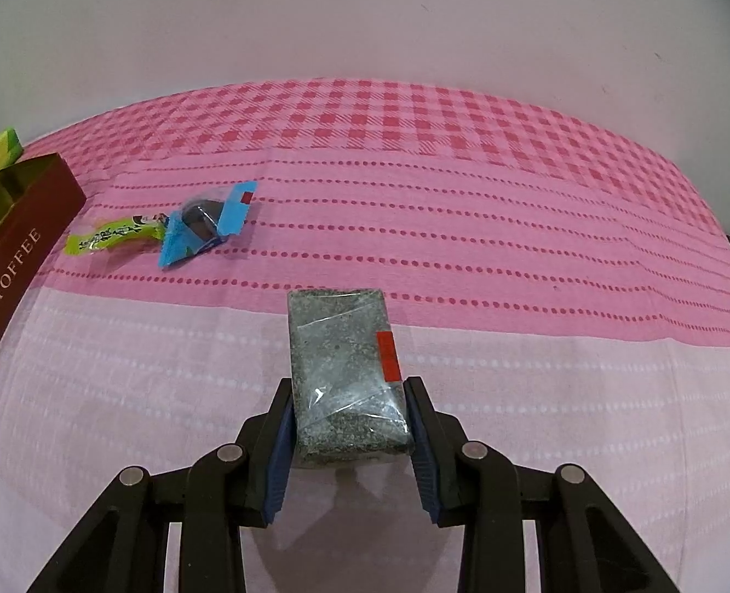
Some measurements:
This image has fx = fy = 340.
Q1. Work out how far the spot at pixel x=369, y=399 is from the camera's viewpoint.
A1. 0.104m.

Q2. Work out how far the blue packet at x=203, y=224 is from the grey speckled bar at x=343, y=369.
A2. 0.104m.

Q3. Tell me which of the grey speckled bar at x=343, y=369 and the pink checked cloth at x=461, y=161 sits nearer to the lens.
A3. The grey speckled bar.

